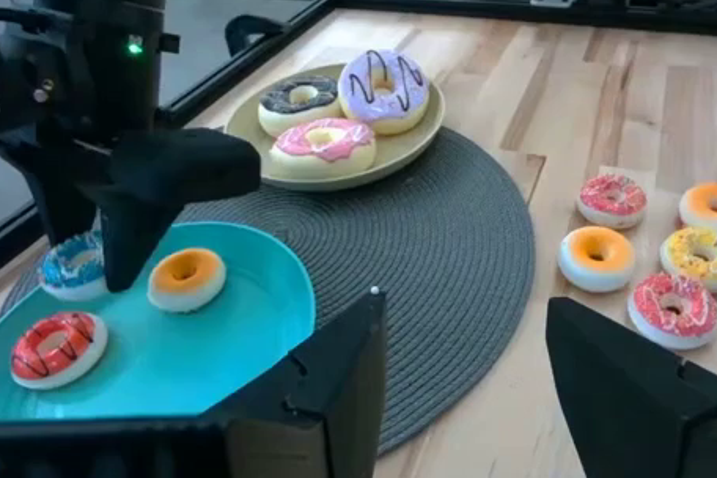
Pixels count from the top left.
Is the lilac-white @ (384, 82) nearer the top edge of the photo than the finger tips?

yes

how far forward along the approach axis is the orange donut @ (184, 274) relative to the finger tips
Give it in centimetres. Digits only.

20.8

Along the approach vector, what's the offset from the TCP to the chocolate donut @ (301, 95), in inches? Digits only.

15.5

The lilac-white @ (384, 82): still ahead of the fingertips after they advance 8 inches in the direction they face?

yes

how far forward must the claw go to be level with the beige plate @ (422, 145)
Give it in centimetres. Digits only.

31.2

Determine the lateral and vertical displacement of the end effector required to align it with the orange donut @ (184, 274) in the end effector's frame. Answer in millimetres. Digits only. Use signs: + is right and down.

[-172, 88]

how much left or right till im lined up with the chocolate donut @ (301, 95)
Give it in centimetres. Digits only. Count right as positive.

-13.0

